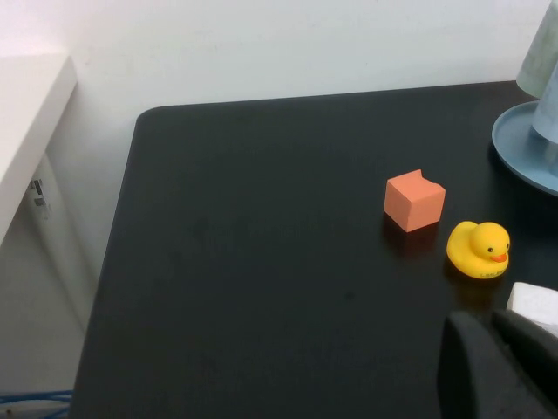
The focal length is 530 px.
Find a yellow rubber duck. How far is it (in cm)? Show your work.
Location: (477, 246)
Edges: (476, 278), (479, 224)
Span in the image = √((479 − 476)² + (278 − 224)²) = 54 px
Physical span ≈ 4.7 cm
Depth = focal length × physical span / span in the image = 530 × 4.7 / 54 = 46.1 cm
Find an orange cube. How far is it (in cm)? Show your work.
Location: (413, 202)
Edges: (385, 210), (444, 190)
Span in the image = √((444 − 385)² + (210 − 190)²) = 62 px
Physical span ≈ 5.8 cm
Depth = focal length × physical span / span in the image = 530 × 5.8 / 62 = 49.6 cm
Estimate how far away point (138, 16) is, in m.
0.63
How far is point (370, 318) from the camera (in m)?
0.42
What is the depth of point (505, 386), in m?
0.08
